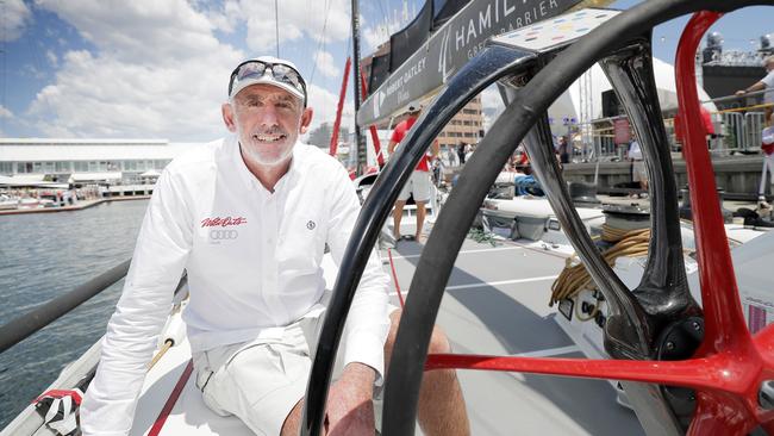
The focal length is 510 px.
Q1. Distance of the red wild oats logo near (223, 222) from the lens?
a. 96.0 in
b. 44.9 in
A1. b

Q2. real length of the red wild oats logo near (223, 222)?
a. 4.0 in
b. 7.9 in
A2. a

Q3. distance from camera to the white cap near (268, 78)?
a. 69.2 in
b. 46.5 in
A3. b

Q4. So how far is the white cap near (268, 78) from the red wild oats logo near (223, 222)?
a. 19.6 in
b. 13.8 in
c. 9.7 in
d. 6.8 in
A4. b

